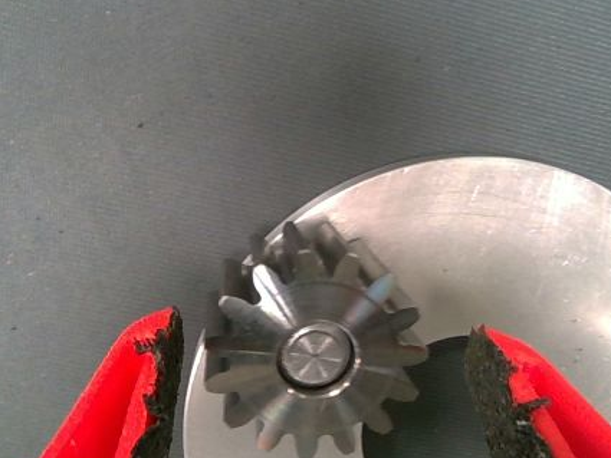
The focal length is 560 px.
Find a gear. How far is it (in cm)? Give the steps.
Position in the image: (308, 361)
Edges: (224, 408), (394, 284)
Apparent size = √((394 − 224)² + (408 − 284)²) = 210 px
True size ≈ 3.8 cm
Depth = focal length × true size / apparent size = 560 × 3.8 / 210 = 10.1 cm
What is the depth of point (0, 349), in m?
0.131
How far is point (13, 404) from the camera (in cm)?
13.4
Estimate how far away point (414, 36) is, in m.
0.128
